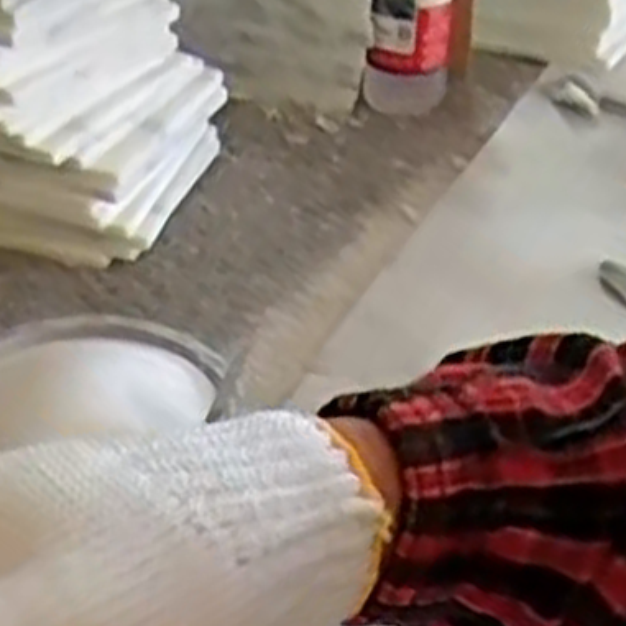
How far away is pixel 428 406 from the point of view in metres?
0.295

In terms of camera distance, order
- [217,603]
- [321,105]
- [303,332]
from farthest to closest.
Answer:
[321,105]
[303,332]
[217,603]

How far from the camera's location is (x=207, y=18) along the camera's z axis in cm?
106.0

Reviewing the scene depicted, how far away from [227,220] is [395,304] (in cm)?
16.2

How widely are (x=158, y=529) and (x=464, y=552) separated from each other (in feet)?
0.278

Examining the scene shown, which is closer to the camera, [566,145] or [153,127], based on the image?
[153,127]

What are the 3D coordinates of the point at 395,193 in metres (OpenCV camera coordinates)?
(0.059, -0.085, 0.935)

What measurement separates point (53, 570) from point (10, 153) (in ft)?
1.942

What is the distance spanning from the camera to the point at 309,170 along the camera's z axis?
959 millimetres

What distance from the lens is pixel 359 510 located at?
10.79 inches

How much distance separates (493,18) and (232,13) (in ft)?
0.758

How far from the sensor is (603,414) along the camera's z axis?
30.5cm

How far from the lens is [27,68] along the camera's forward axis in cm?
75.0

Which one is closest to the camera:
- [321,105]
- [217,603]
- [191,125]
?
[217,603]

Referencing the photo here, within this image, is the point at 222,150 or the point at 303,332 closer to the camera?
the point at 303,332

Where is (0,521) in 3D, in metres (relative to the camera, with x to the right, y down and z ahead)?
(-0.059, 0.039, 0.242)

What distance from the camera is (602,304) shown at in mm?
808

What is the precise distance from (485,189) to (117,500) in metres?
0.695

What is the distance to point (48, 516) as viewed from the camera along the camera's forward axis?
242 millimetres

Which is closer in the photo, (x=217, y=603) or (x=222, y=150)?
(x=217, y=603)

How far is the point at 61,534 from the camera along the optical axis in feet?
0.783

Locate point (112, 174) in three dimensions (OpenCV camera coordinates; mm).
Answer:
(-123, -84, 805)

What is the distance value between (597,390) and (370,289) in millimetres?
481
